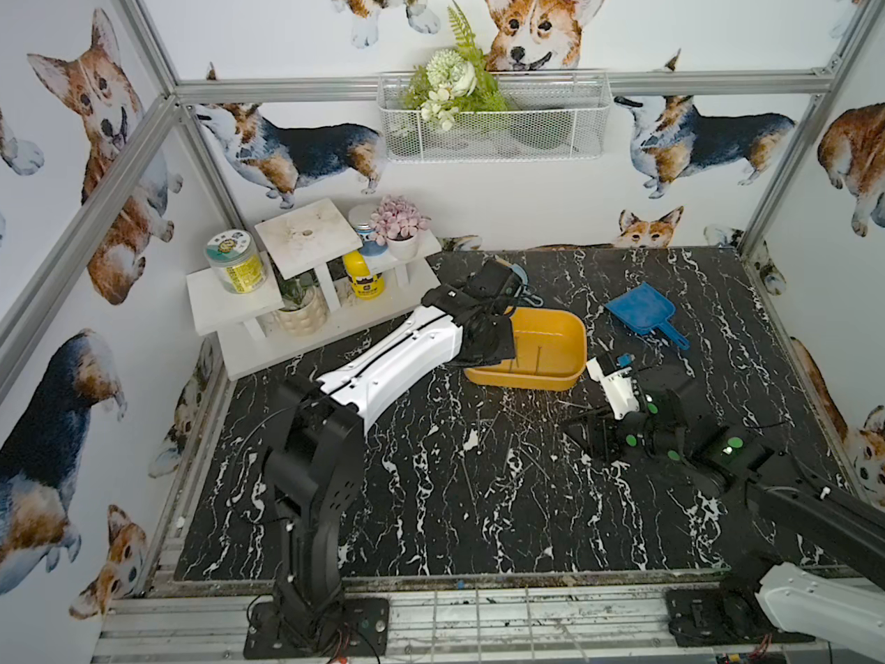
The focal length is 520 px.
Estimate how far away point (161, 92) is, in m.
0.916
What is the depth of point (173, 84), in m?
0.920
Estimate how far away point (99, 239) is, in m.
0.717
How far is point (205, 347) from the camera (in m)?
1.062
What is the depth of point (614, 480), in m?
0.890
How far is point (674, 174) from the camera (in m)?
1.132
